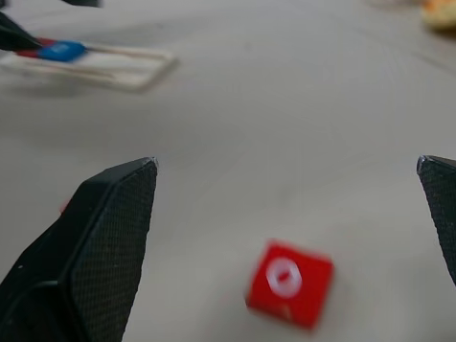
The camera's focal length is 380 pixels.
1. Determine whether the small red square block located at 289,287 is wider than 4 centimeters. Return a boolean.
False
